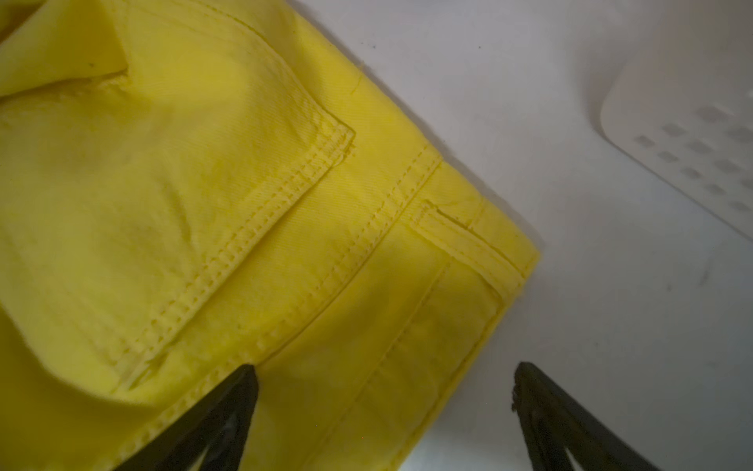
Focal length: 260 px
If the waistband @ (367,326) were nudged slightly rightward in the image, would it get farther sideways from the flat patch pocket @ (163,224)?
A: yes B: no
A: yes
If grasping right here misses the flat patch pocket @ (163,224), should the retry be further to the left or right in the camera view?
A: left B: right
A: left
